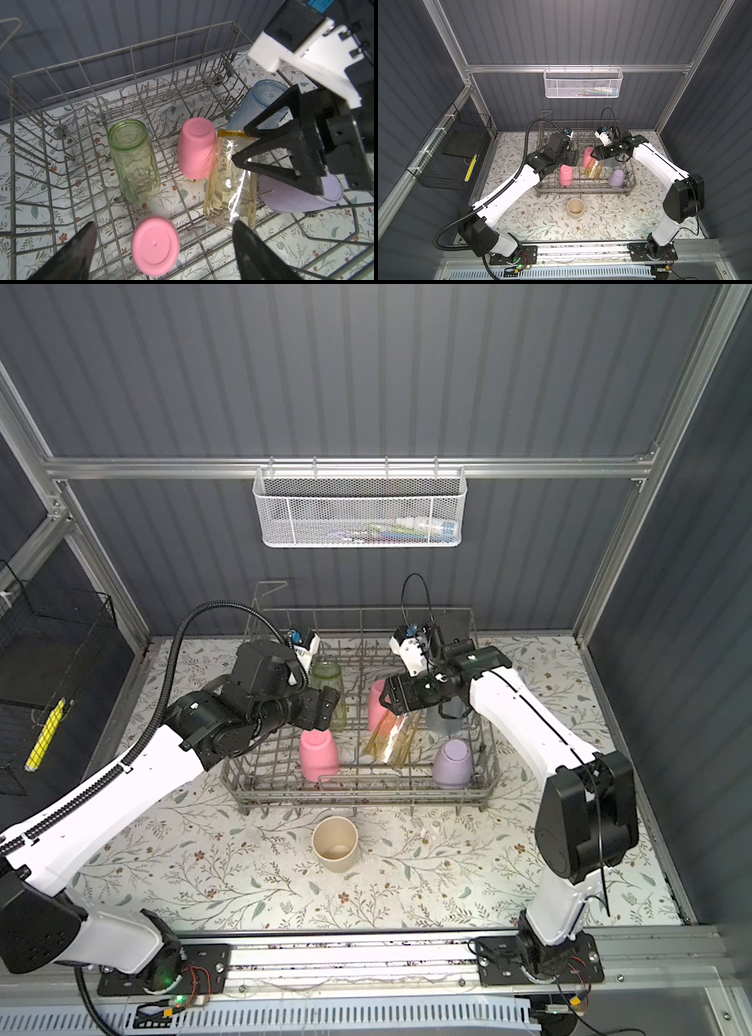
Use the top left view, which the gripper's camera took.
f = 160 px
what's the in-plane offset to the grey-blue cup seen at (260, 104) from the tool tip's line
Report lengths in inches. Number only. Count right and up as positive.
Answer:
(6.4, 0.8)
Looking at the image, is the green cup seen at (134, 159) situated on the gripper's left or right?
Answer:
left
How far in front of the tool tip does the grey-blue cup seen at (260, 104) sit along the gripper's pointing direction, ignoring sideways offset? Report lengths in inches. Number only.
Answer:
7.6
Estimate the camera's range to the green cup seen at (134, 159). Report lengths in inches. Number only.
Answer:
8.8
